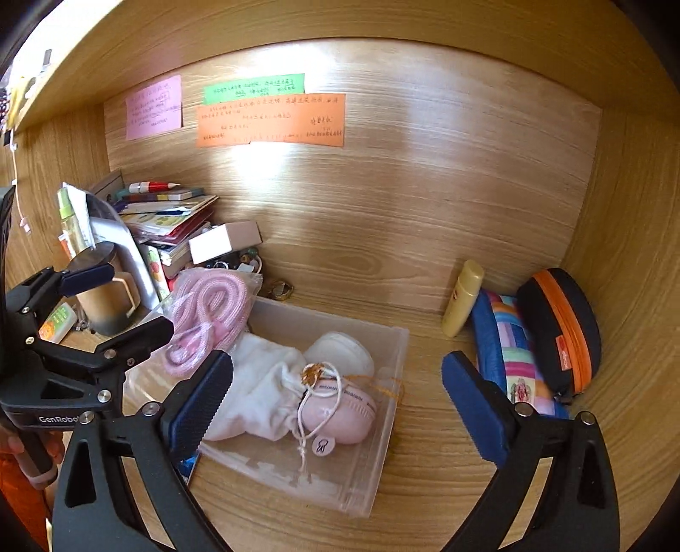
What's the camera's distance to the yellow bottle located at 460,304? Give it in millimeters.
290 mm

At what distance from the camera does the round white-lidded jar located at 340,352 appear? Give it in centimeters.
22.1 cm

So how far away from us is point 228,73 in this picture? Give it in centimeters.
23.0 cm

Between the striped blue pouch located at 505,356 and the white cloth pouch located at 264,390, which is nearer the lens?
the white cloth pouch

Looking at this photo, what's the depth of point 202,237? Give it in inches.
11.7 in

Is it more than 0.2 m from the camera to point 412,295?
yep

